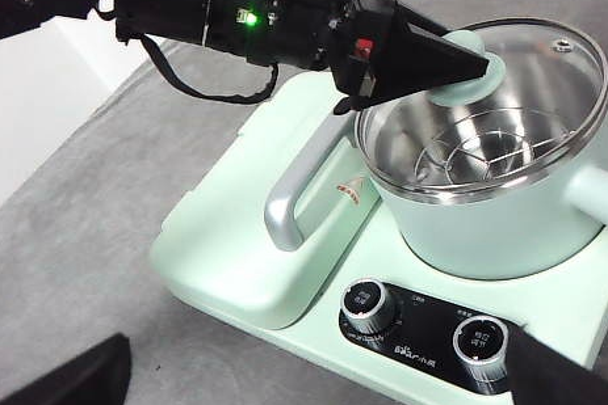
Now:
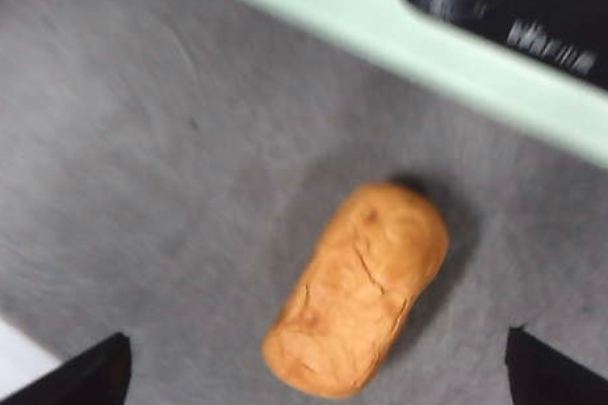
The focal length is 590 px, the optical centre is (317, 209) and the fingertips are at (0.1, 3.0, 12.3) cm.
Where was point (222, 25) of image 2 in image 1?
[259, 362]
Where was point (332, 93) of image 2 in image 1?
[319, 401]
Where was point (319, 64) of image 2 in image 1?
[313, 383]
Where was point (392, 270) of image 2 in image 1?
out of view
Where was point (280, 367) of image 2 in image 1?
out of view
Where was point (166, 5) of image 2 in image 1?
[227, 352]
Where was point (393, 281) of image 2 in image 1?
out of view
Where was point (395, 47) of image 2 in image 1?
[340, 360]
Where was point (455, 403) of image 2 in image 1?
out of view
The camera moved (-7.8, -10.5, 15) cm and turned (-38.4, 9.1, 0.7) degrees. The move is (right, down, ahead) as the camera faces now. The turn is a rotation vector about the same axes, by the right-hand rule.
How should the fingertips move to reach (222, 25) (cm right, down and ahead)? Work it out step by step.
Same point in image 1: (259, 362)
Lens distortion: small
Without the rotation = (259, 362) rotated by (38.4, -9.1, -0.7) degrees = (151, -53)
Parallax in y = -53 - 25 = -78 px
Pixels from centre = -53 - 209 = -262 px
Depth = (focal length · move down - pixels from centre · move ahead) / parallax = (590 · (-10.5) - (-262) · 15) / (-78) = (-6195 - (-3930)) / (-78) = -2265 / (-78) = 29.0 cm
Right of the camera = (x - centre x) · depth / focal length = (222 - 317) · 29.0 / 590 = -4.7 cm
Down from the camera = (y - centre y) · depth / focal length = (25 - 209) · 29.0 / 590 = -9.0 cm
From the fingertips = (right, down, depth) - fingertips = (-4.7, -9.0, 29.0) - (0.1, 3.0, 12.3) = (-4.8, -12.0, 16.7) cm
Between the fingers? no
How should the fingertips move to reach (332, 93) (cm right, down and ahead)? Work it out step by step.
Same point in image 1: (319, 401)
Lens distortion: small
Without the rotation = (319, 401) rotated by (38.4, -9.1, -0.7) degrees = (220, -11)
Parallax in x = 220 - 332 = -112 px
Pixels from centre = 220 - 317 = -97 px
Depth = (focal length · move right - pixels from centre · move ahead) / parallax = (590 · (-7.8) - (-97) · 15) / (-112) = (-4602 - (-1455)) / (-112) = -3147 / (-112) = 28.1 cm
Right of the camera = (x - centre x) · depth / focal length = (332 - 317) · 28.1 / 590 = 0.7 cm
Down from the camera = (y - centre y) · depth / focal length = (93 - 209) · 28.1 / 590 = -5.5 cm
From the fingertips = (right, down, depth) - fingertips = (0.7, -5.5, 28.1) - (0.1, 3.0, 12.3) = (0.6, -8.5, 15.8) cm
Between the fingers? no
